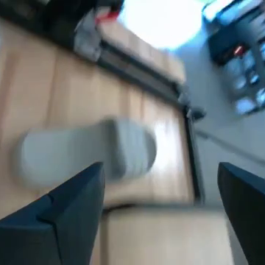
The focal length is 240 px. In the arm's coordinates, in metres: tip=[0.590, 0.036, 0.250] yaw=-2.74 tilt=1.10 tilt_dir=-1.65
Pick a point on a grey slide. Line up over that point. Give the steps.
Grey slide: pixel (88, 150)
Going straight down, the gripper lands at: (4, 236)
Offset right in the picture: about 0.072 m
Offset up in the picture: about 0.125 m
Picture right, in the arm's axes = (cos(yaw), sin(yaw)) = (cos(-2.74), sin(-2.74)) = (-0.920, -0.391)
Picture up, in the arm's axes = (-sin(yaw), cos(yaw)) = (0.391, -0.920)
Move = offset right * picture right + offset up * picture up = 0.072 * (-0.920, -0.391) + 0.125 * (0.391, -0.920) = (-0.017, -0.143) m
Target = tip + move = (0.590, 0.036) + (-0.017, -0.143) = (0.573, -0.107) m
Distance to move = sqrt((-0.017)^2 + (-0.143)^2) = 0.144 m
Already lined up (within 0.02 m)? 0.144 >= 0.02, so no
